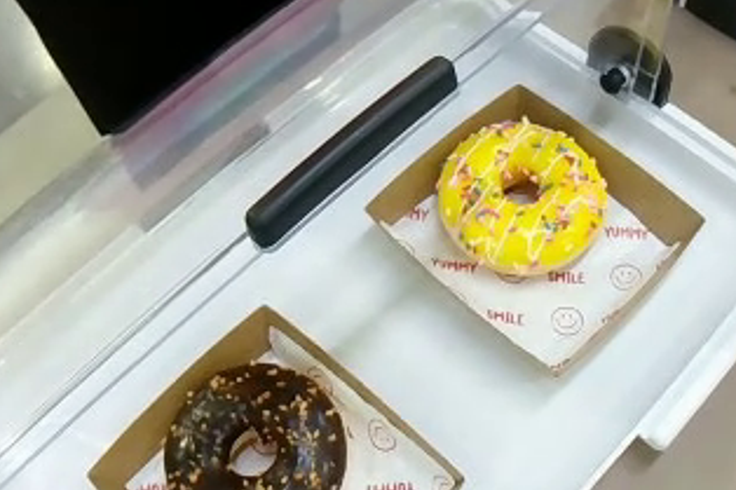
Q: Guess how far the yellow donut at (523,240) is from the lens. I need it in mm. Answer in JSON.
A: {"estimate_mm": 450}
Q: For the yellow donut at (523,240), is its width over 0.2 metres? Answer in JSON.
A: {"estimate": false}
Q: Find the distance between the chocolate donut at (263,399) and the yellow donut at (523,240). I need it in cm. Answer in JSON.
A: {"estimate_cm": 15.9}
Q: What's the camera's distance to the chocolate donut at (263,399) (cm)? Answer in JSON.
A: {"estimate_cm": 40.9}
